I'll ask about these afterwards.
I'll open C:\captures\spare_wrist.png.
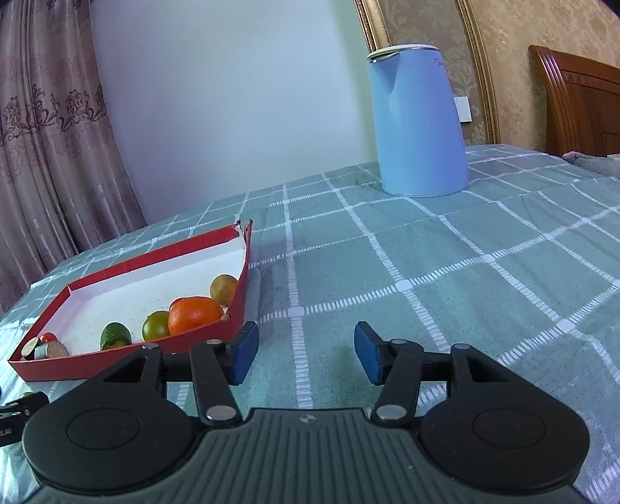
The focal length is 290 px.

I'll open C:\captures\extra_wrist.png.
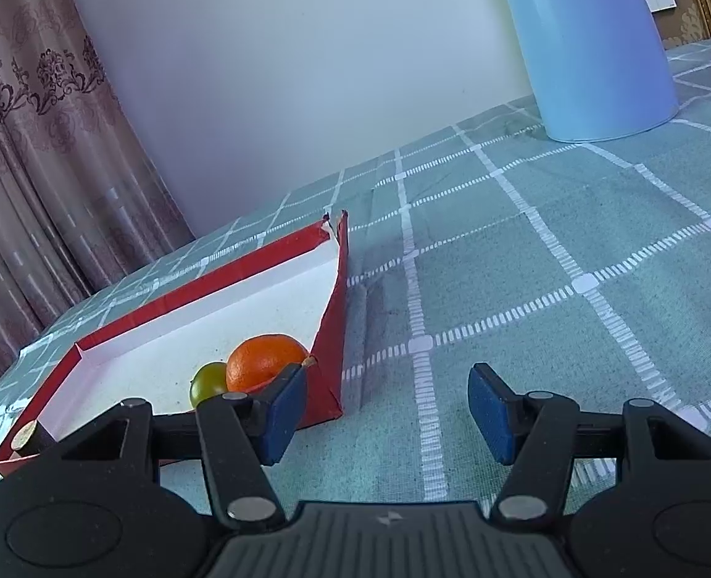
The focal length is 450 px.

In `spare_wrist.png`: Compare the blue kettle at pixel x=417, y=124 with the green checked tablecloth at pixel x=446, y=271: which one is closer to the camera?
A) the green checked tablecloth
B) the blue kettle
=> A) the green checked tablecloth
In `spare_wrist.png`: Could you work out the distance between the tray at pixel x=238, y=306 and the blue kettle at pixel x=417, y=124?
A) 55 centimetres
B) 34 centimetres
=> B) 34 centimetres
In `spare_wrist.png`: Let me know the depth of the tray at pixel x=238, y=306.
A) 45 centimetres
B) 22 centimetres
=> B) 22 centimetres
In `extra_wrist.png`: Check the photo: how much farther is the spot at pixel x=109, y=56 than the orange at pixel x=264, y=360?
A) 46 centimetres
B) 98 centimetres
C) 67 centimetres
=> B) 98 centimetres
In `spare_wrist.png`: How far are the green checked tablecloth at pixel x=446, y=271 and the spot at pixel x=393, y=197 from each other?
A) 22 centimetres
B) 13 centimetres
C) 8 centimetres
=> A) 22 centimetres
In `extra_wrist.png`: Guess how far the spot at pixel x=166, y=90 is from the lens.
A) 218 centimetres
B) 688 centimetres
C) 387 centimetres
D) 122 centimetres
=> D) 122 centimetres
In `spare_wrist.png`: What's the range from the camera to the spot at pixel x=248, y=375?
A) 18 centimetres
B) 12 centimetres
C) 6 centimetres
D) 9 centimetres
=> A) 18 centimetres
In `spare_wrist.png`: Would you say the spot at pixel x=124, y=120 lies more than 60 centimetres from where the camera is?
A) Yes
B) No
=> A) Yes
